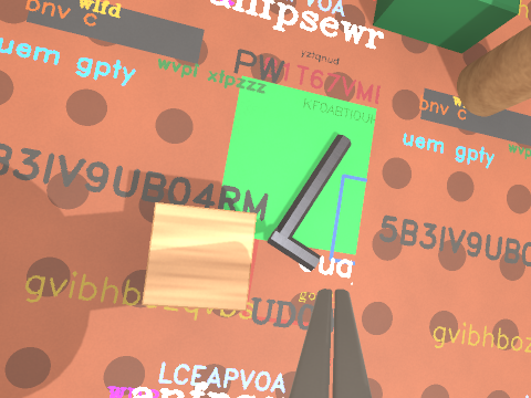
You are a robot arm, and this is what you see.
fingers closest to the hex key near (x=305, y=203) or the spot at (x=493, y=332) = The hex key near (x=305, y=203).
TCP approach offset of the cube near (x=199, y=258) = 12 mm.
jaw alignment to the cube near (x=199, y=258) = 45 mm to the left / 6 mm up.
